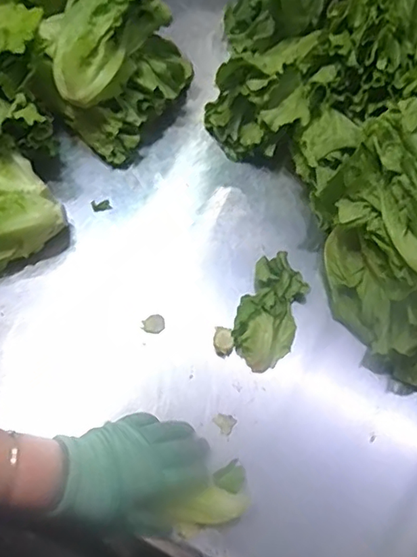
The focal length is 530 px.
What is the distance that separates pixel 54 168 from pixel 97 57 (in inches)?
5.00

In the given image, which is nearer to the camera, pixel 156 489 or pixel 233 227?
pixel 156 489

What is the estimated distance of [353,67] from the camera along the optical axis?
58.5cm

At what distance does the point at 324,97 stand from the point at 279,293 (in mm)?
214

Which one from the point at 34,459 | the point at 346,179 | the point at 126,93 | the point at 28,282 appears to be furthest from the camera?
the point at 126,93

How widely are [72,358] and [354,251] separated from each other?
1.041 feet

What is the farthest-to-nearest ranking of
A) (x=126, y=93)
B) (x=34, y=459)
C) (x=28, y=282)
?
(x=126, y=93), (x=28, y=282), (x=34, y=459)

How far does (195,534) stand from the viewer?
0.469 metres

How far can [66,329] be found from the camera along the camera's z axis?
1.865 feet

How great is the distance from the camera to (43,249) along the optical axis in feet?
1.952

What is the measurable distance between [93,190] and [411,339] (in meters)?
0.387

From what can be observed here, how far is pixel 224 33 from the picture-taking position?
747 mm

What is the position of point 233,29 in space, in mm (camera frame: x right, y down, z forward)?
(33, -310, 739)

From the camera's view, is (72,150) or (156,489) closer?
(156,489)

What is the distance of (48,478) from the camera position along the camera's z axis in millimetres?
400

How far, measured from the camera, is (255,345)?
21.42 inches

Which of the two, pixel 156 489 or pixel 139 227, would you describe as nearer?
pixel 156 489

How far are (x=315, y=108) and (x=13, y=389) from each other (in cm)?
43.5

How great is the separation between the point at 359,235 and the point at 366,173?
0.063 m

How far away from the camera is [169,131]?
683 millimetres

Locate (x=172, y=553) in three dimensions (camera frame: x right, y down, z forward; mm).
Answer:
(-32, 246, 439)

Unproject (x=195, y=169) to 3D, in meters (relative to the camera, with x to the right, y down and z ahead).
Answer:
(-0.015, -0.124, 0.660)

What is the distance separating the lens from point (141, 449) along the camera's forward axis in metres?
0.456
